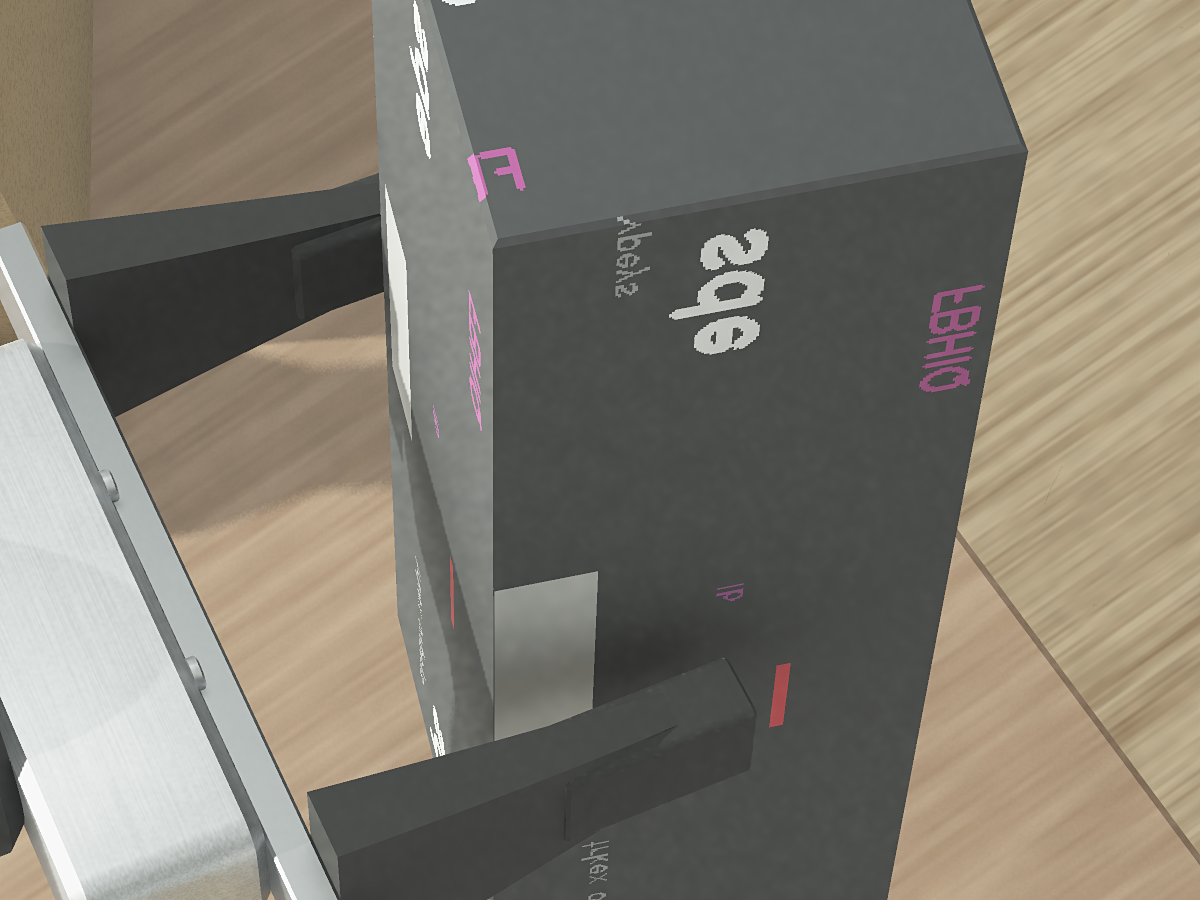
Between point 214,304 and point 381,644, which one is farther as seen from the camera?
point 381,644

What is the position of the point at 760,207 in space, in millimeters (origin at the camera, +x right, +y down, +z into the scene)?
(19, -29, 466)

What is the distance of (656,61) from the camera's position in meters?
0.475

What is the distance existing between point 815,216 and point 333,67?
53.0cm

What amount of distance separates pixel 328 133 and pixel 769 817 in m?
0.415

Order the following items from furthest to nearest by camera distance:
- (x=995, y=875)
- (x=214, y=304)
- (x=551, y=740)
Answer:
(x=995, y=875) > (x=214, y=304) > (x=551, y=740)

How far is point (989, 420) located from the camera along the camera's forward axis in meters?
1.908

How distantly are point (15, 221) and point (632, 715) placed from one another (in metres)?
0.367

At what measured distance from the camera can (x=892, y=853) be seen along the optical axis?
2.049 ft

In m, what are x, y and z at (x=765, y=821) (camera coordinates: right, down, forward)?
(0.026, 0.058, 0.604)

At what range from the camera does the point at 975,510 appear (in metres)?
1.896

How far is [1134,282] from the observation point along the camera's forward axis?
1.925 meters

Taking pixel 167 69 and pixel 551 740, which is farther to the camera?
pixel 167 69

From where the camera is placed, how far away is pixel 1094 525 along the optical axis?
1.893 meters

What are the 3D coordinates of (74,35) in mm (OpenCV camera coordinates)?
(-131, -103, 959)

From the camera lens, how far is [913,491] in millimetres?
530

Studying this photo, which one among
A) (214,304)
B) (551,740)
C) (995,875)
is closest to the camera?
(551,740)

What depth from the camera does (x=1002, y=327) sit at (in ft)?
6.300

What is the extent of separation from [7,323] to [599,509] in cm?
45.0

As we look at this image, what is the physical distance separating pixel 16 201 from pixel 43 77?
53 mm

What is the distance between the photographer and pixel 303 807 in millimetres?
937

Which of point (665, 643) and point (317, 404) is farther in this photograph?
point (317, 404)

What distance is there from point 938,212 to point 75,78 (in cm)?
51.7
